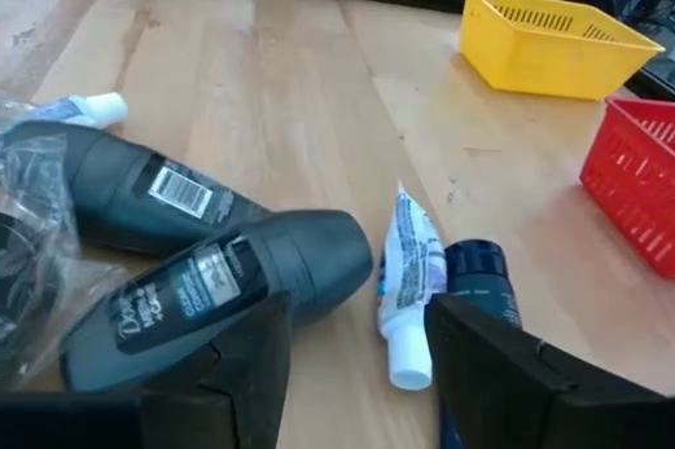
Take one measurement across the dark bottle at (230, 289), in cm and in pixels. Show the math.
Physical size ~ 10.7 cm
Opposite edges: (63, 347), (367, 242)
Size in the image = sqrt((367 - 63)**2 + (347 - 242)**2) = 322 px
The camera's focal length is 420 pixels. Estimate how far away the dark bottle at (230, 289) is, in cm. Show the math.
Depth = focal length * physical size / size in the image = 420 * 10.7 / 322 = 14.0 cm
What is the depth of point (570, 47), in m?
0.350
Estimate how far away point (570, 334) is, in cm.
19.6
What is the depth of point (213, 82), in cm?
30.0
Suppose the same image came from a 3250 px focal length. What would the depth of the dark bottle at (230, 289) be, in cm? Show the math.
Depth = focal length * physical size / size in the image = 3250 * 10.7 / 322 = 108.0 cm
